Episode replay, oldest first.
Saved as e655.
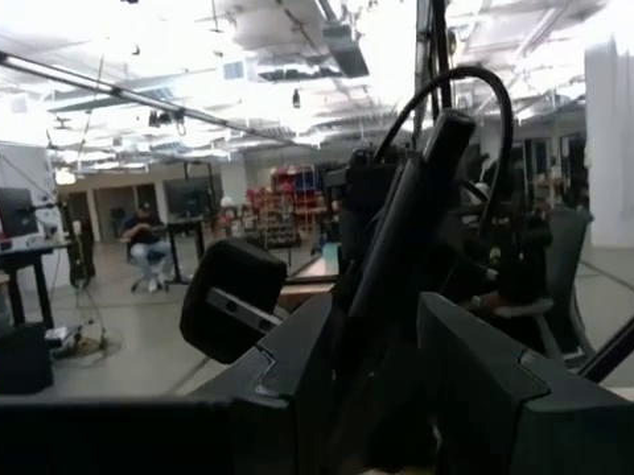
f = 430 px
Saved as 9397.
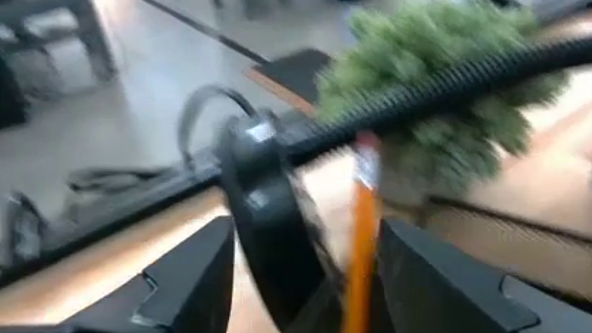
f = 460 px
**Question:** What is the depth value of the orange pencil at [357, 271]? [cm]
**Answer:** ~19 cm

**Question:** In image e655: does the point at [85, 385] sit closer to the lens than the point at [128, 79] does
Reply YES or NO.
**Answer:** YES

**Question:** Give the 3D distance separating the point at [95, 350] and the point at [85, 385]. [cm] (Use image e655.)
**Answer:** ~69 cm

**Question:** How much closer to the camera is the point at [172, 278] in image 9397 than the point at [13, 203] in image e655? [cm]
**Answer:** 360 cm

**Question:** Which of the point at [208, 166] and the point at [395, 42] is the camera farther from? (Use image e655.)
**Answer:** The point at [208, 166]

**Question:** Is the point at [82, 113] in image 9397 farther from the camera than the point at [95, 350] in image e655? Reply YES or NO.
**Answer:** NO

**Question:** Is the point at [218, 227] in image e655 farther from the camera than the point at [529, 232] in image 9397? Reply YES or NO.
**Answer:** YES

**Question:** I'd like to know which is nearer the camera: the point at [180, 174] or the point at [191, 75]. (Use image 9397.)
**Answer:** The point at [180, 174]

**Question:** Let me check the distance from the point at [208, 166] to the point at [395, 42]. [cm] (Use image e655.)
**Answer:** ~271 cm

